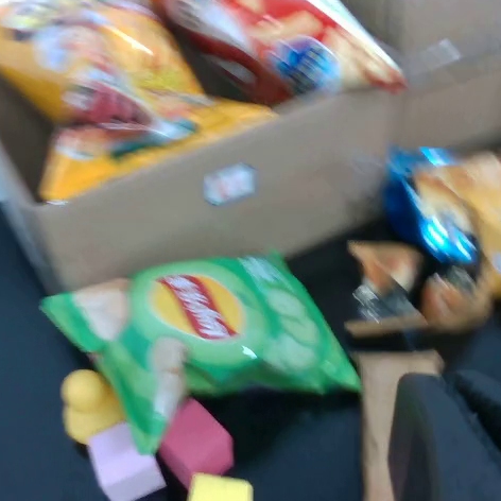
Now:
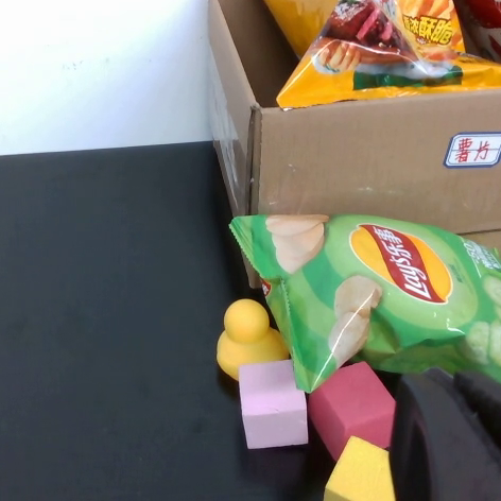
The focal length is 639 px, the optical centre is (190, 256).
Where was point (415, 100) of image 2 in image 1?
[169, 164]
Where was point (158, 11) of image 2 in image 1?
out of view
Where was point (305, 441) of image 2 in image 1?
[162, 485]
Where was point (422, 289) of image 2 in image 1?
[219, 329]
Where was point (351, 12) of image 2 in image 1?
[90, 101]
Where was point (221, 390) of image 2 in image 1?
[81, 457]
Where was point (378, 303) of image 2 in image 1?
[186, 356]
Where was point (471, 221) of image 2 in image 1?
[250, 235]
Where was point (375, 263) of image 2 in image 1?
[174, 319]
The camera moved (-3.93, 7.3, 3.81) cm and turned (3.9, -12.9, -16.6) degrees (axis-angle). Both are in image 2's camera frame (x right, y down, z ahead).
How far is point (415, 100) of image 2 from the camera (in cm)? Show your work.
Match in image 1: (169, 164)
Lens distortion: small
Without the rotation = (169, 164) rotated by (-3.9, 12.9, 16.6) degrees = (334, 225)
Shift in y = 225 - 100 = 125 px
Pixels from centre = 225 - 256 = -31 px
Depth = (focal length · move down - pixels from centre · move ahead) / shift = (639 · 7.3 - (-31) · 3.81) / 125 = (4664.7 - (-118.11)) / 125 = 4782.81 / 125 = 38.3 cm
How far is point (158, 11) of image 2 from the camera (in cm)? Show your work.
Match in image 1: out of view, so can't triangulate
Depth ≈ 56.9 cm
